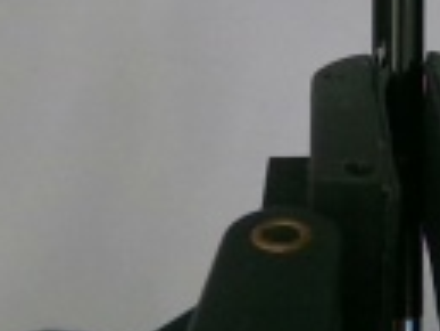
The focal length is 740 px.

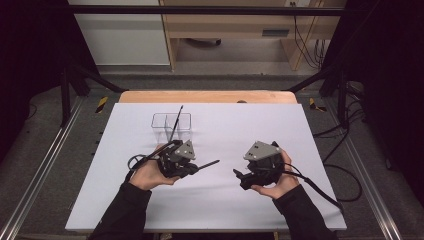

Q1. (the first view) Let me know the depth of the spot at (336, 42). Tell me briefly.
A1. Maybe 20.5 centimeters.

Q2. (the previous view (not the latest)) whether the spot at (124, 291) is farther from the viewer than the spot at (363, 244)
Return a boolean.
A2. True

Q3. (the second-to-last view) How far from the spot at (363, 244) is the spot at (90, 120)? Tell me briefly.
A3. It's about 15.4 centimeters.

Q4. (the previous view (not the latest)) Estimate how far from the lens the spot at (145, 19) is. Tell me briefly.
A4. Roughly 21.8 centimeters from the viewpoint.

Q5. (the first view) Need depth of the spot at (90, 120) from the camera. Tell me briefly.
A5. Around 21.6 centimeters.

